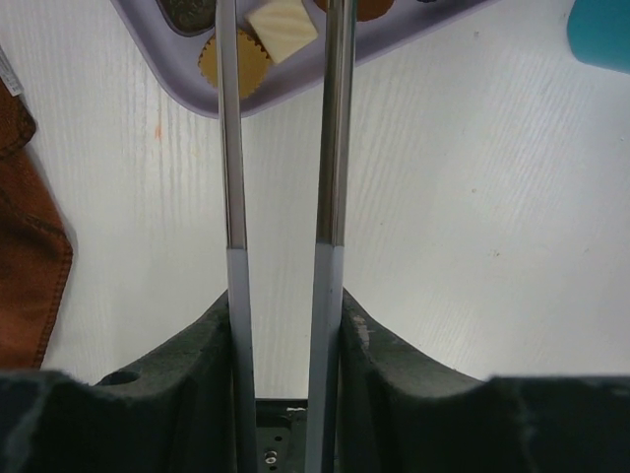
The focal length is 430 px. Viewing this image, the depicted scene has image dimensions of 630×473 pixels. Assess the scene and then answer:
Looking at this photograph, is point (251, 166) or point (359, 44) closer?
point (359, 44)

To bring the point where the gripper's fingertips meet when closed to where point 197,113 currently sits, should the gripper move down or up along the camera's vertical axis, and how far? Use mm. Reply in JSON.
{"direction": "up", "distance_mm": 77}

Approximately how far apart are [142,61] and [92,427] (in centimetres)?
19.7

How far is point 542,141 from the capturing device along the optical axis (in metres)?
0.249

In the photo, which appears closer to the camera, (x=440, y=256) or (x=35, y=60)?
(x=35, y=60)

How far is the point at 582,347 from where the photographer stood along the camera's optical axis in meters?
0.344

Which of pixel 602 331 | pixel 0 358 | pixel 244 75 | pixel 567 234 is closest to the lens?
pixel 244 75

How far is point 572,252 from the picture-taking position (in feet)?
0.962

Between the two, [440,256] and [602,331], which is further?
[602,331]

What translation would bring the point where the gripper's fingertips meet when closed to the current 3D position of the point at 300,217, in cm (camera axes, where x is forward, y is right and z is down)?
(10.2, 0.1, -3.0)

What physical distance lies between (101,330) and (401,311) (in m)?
0.202

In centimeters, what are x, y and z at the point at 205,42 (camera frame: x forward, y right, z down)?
(19.3, -5.1, -8.9)

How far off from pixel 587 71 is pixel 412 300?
165mm

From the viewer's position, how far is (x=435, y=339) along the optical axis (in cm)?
31.8

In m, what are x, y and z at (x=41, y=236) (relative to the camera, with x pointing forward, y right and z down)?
(0.222, -0.148, 0.000)

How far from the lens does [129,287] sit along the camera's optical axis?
10.18 inches

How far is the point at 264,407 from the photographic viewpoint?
330mm

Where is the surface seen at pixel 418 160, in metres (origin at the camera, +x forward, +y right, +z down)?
(0.243, 0.058, -0.043)

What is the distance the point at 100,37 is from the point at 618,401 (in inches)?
8.77

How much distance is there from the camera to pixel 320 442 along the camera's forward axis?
0.359 feet

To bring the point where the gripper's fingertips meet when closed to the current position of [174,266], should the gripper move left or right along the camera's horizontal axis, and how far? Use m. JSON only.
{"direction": "left", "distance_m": 0.076}

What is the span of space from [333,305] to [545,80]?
7.82 inches

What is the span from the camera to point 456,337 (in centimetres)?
32.0

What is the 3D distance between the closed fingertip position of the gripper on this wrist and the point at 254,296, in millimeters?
131

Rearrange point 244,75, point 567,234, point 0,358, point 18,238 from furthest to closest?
point 567,234 → point 0,358 → point 18,238 → point 244,75

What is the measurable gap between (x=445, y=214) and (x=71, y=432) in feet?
0.827

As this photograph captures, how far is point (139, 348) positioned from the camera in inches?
11.20
